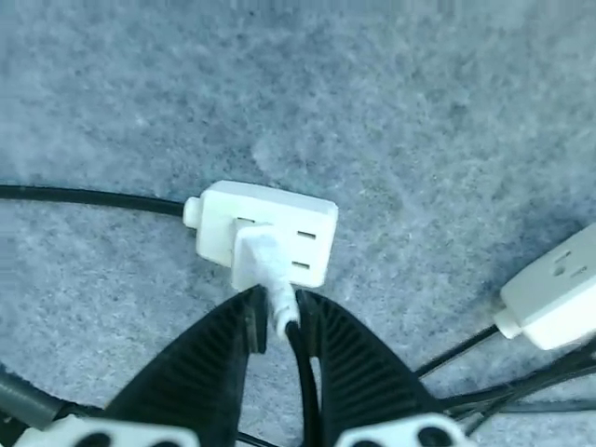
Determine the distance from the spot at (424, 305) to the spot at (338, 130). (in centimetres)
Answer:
About 8.6 cm, straight-line.
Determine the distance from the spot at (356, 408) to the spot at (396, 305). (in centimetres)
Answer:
About 10.1 cm, straight-line.
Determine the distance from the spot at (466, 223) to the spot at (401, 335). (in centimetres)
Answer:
About 6.1 cm, straight-line.
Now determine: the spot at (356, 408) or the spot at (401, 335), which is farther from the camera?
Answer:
The spot at (401, 335), I'd say.
